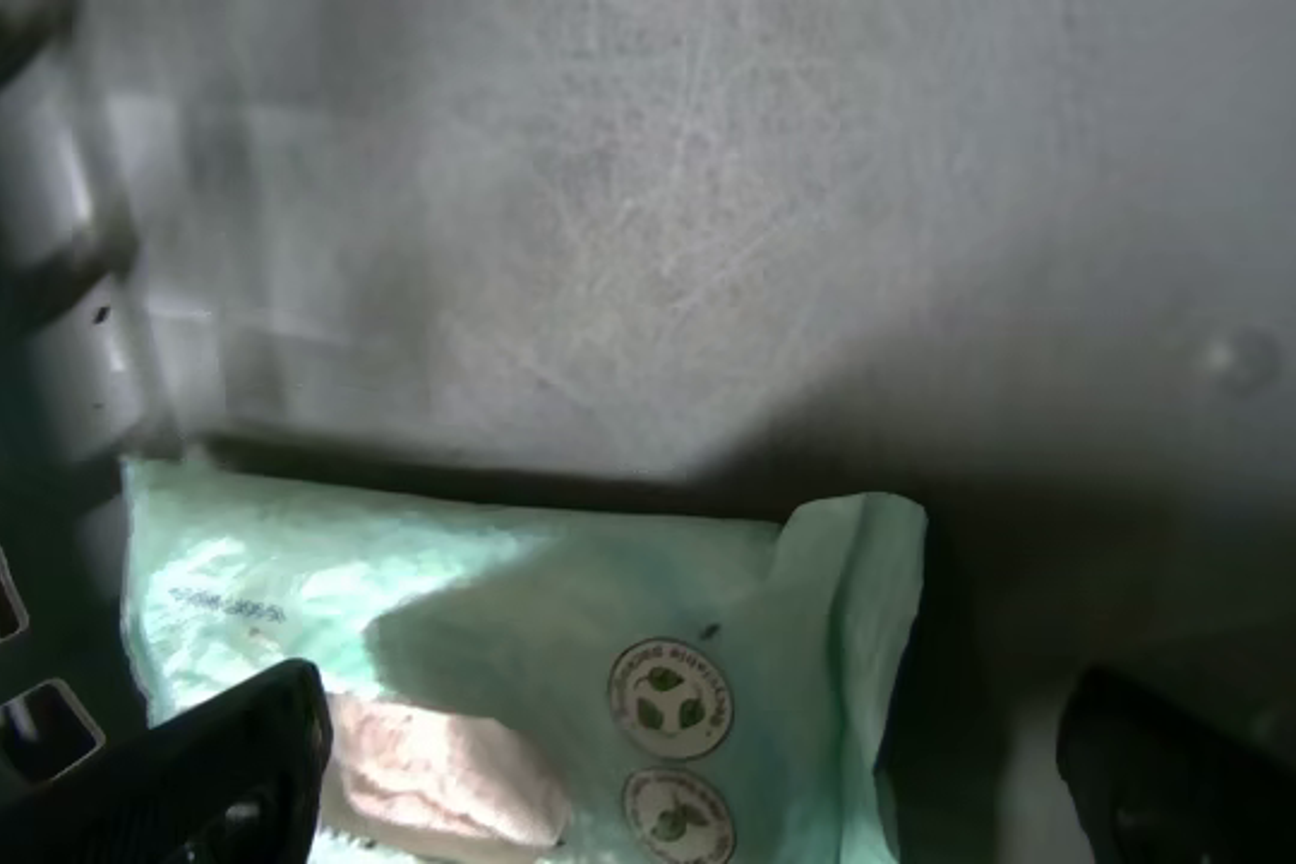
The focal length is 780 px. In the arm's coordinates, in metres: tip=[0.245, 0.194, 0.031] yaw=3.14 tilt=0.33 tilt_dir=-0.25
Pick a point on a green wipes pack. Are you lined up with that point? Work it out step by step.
Green wipes pack: pixel (608, 675)
Going straight down, the gripper lands at: (683, 708)
Error right in the image: about -0.006 m
Error up in the image: about 0.008 m
Image right, in the arm's axes = (cos(yaw), sin(yaw)) = (cos(3.14), sin(3.14)) = (-1.000, 0.002)
Image up, in the arm's axes = (-sin(yaw), cos(yaw)) = (-0.002, -1.000)
Move = error right * image right + error up * image up = -0.006 * (-1.000, 0.002) + 0.008 * (-0.002, -1.000) = (0.006, -0.008) m
Target = tip + move = (0.245, 0.194) + (0.006, -0.008) = (0.251, 0.186) m
Length of the move = sqrt(0.006^2 + (-0.008)^2) = 0.010 m
Lined up (within 0.02 m)? 0.010 < 0.02, so yes
